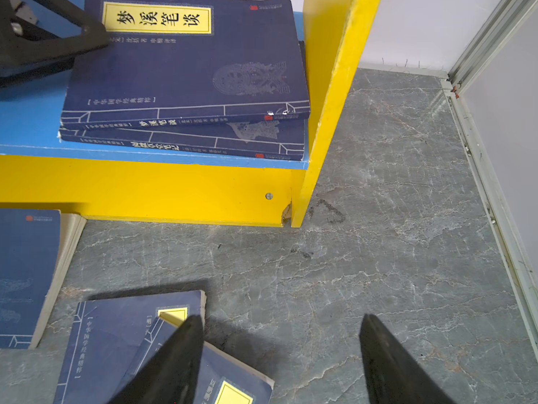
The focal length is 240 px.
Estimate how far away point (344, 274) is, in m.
0.301
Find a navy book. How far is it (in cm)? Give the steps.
Pixel: (111, 323)
Opposite edges: (81, 302), (132, 359)
Size in pixels = √((132 − 81)² + (359 − 302)²) = 76 px
True size ≈ 8.1 cm
Depth = focal length × true size ÷ size in pixels = 240 × 8.1 ÷ 76 = 25.6 cm
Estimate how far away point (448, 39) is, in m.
0.443
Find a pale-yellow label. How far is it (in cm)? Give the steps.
Pixel: (126, 18)
Opposite edges: (102, 16), (212, 22)
Size in pixels = √((212 − 102)² + (22 − 16)²) = 110 px
True size ≈ 9.3 cm
Depth = focal length × true size ÷ size in pixels = 240 × 9.3 ÷ 110 = 20.3 cm
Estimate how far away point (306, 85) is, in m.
0.195
